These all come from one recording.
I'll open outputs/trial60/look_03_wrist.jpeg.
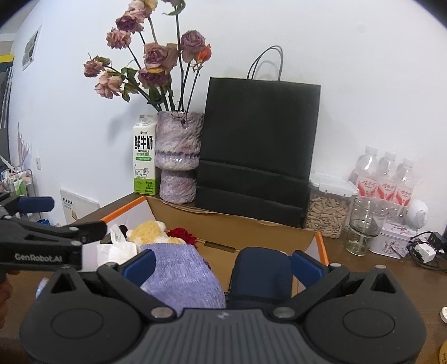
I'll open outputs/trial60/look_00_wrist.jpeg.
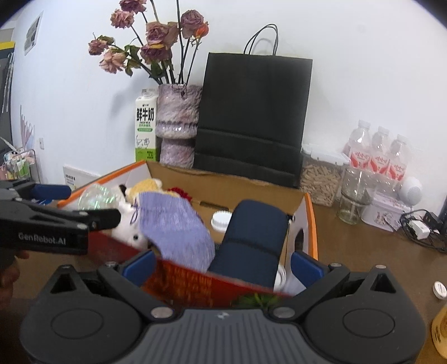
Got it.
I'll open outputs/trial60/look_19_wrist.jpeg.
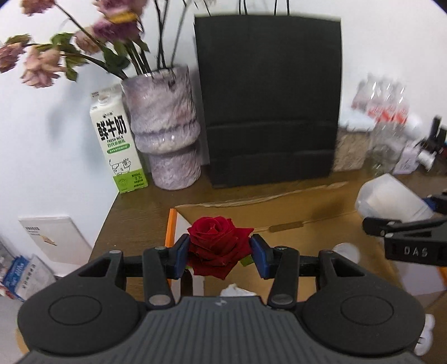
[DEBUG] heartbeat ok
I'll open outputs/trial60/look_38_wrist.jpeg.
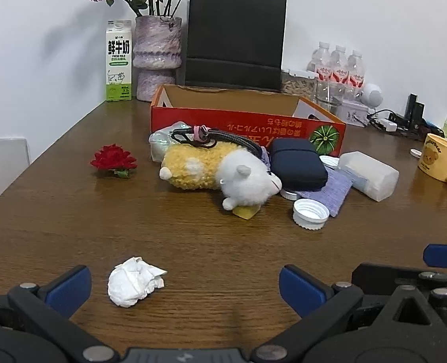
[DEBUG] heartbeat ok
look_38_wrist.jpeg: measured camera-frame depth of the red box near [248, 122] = 0.463 meters
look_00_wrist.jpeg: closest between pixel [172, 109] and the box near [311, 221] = the box near [311, 221]
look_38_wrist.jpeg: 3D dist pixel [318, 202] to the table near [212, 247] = 0.142 meters
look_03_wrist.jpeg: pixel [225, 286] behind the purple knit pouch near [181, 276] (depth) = 0.051 meters
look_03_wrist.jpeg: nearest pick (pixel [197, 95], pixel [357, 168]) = pixel [357, 168]
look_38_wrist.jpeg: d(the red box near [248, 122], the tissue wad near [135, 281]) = 0.330 meters
